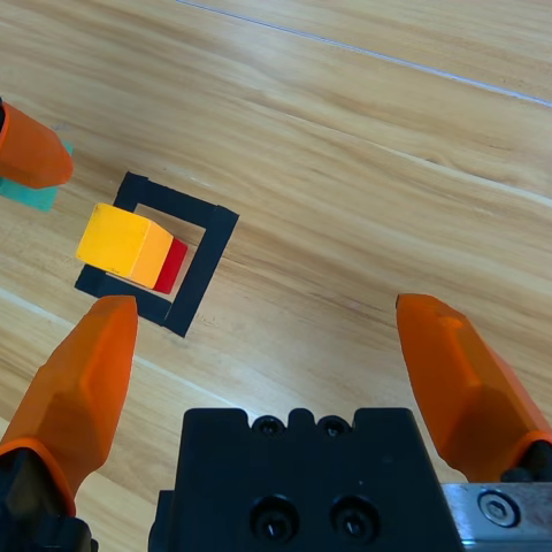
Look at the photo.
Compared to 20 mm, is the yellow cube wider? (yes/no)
Yes
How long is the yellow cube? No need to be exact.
52 mm
